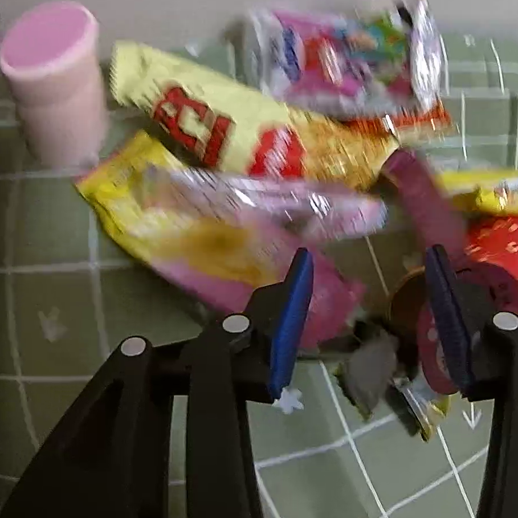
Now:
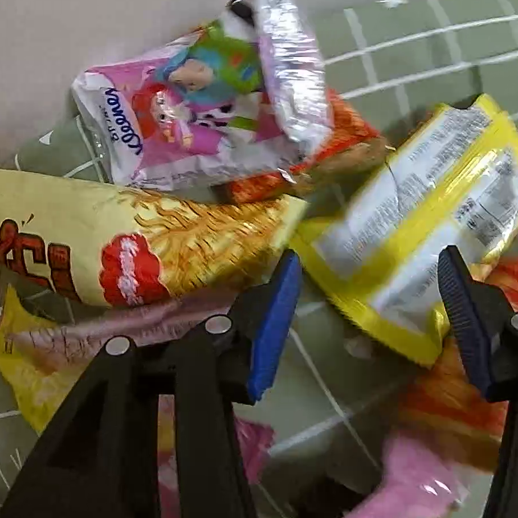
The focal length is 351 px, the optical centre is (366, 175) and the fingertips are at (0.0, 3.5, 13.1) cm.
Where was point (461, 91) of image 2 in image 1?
[503, 114]
